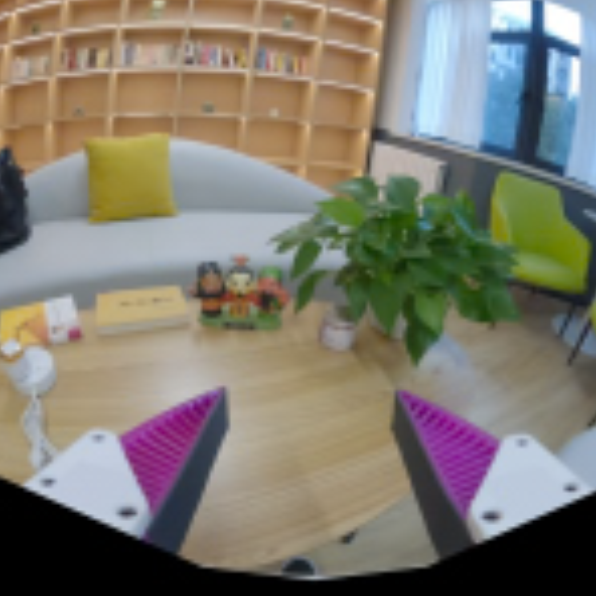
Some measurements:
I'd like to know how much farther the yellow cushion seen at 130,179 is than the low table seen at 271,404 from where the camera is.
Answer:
0.75 meters.
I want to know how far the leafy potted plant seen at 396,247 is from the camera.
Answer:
The depth is 0.58 meters.
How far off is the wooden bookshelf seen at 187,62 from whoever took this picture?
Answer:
That's 2.25 meters.
